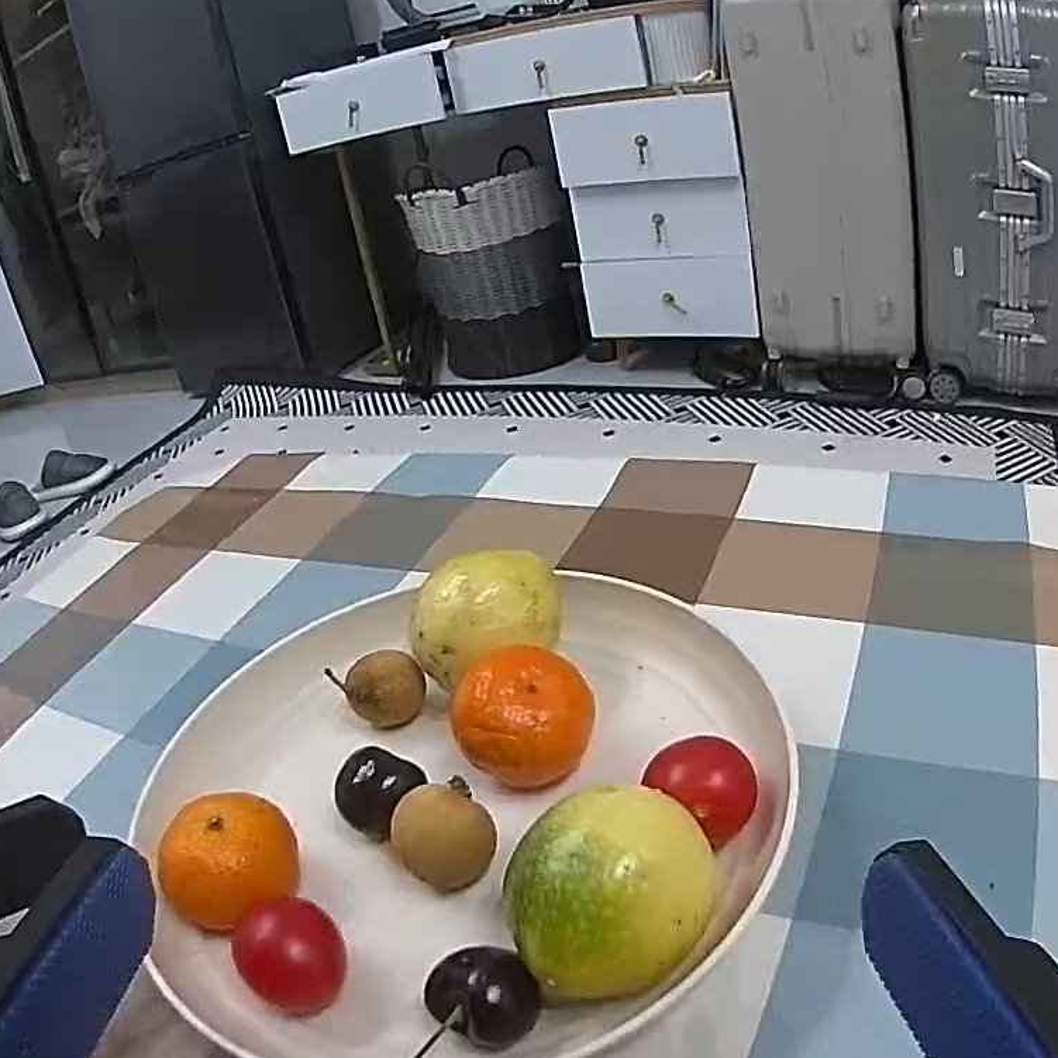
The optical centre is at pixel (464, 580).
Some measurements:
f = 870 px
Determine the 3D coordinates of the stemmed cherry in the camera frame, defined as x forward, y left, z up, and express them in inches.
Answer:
7.8, 0.3, -3.8
